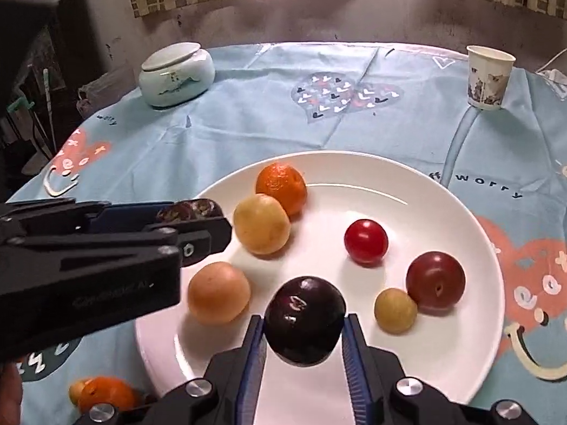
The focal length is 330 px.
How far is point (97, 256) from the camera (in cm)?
8.2
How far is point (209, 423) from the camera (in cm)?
6.6
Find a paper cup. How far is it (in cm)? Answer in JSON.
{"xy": [491, 66], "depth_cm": 34.7}
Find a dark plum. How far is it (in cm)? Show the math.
Pixel: (304, 316)
Opposite edges: (284, 359), (324, 280)
Span in pixels = √((324 - 284)² + (359 - 280)²) = 89 px
Actual span ≈ 3.1 cm
Depth = focal length × actual span / span in pixels = 330 × 3.1 / 89 = 11.5 cm
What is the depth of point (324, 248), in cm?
26.2
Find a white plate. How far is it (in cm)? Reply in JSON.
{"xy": [304, 423], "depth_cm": 17.8}
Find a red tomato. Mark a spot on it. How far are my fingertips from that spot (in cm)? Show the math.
Where the fingertips would meet: at (308, 332), depth ≈ 12.9 cm
Red tomato: at (364, 240), depth ≈ 23.3 cm
Forward = object depth - fingertip depth = 23.3 - 12.9 = 10.4 cm
Right of the fingertips ≈ 4.1 cm
Down from the fingertips ≈ -3.7 cm
Total distance = √(forward² + right² + down²) = √(10.4² + 4.1² + (-3.7)²) = 11.8 cm
